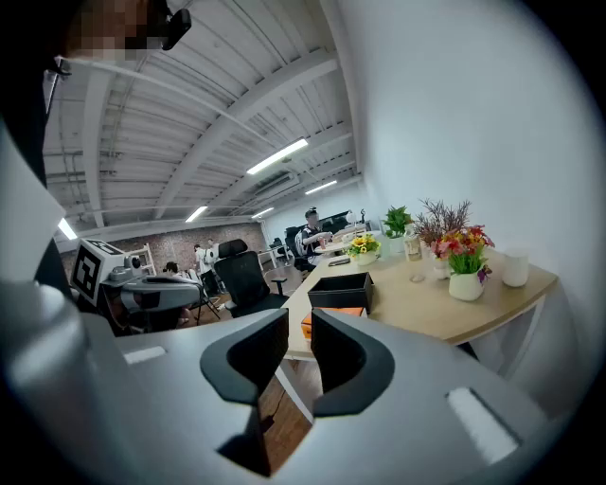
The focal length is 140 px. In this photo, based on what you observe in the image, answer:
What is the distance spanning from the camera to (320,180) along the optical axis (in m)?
4.812

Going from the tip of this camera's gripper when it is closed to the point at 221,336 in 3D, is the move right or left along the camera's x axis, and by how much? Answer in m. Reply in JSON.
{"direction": "left", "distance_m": 0.030}

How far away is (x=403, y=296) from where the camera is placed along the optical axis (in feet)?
1.333

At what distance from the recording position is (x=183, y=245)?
3.993 meters

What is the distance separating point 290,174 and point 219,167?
2.022 m

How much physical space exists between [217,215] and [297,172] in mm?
3373

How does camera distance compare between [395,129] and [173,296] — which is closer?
[173,296]

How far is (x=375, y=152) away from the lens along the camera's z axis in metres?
1.995

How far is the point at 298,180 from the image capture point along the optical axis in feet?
13.955

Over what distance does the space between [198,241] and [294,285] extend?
3859 millimetres

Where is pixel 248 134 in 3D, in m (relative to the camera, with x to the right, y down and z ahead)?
(-0.981, -1.922, 2.186)

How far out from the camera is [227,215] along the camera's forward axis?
16.821ft

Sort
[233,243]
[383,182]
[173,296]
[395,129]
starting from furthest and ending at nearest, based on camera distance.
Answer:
[383,182] > [233,243] > [395,129] > [173,296]

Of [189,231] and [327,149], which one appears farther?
[189,231]

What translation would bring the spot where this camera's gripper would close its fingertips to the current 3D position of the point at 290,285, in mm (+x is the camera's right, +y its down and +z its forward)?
(-275, 1040, 3186)

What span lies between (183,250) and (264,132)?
14.392ft

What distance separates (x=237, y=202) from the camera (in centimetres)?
480.8

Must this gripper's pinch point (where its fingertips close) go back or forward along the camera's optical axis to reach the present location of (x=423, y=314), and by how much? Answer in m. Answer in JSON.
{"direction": "forward", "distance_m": 0.188}

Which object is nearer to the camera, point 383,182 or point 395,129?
point 395,129

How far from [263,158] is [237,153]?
0.881m

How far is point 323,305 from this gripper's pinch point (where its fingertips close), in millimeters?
421

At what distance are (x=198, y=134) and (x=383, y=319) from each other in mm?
2949

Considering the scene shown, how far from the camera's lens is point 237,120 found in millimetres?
1374

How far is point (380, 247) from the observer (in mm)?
803

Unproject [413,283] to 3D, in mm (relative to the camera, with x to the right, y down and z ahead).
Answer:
(425, 169, 452)

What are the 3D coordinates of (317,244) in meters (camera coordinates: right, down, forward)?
(0.262, 0.088, 2.382)

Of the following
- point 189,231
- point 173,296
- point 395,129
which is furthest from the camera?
point 189,231
